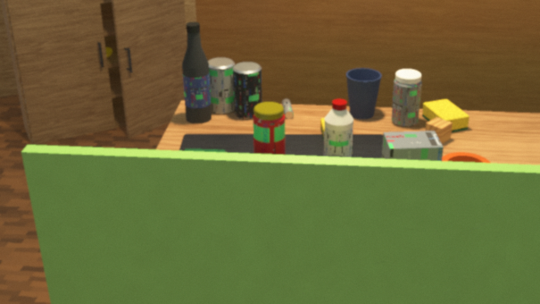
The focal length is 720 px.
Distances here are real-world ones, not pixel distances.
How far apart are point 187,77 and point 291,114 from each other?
0.255 metres

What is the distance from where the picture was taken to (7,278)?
2.496 m

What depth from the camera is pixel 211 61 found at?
66.75 inches

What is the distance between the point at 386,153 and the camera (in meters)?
1.270

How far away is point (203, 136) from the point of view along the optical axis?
1.624 m

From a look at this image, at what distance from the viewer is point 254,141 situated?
147.9cm

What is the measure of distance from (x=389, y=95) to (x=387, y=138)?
0.791 m

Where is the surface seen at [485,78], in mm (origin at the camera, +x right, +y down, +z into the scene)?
(597, -204, 1980)

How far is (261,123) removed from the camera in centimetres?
144.2

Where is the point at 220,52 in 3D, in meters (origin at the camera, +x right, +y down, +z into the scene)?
(-0.138, -0.279, 2.028)

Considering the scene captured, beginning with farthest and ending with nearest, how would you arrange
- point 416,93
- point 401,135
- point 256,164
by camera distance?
point 416,93
point 401,135
point 256,164

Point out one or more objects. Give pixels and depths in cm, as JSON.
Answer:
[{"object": "can", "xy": [246, 88], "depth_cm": 165.5}, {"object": "jar", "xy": [406, 97], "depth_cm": 161.2}, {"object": "bottle", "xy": [338, 130], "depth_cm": 146.8}, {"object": "sponge", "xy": [446, 114], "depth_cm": 163.0}]

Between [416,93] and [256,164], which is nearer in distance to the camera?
[256,164]

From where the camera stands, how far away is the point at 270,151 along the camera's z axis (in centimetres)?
146.8

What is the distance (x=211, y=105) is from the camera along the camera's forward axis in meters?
1.719

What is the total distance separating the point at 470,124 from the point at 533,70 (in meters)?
0.421

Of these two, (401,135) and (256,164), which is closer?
(256,164)

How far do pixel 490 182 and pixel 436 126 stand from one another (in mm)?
681
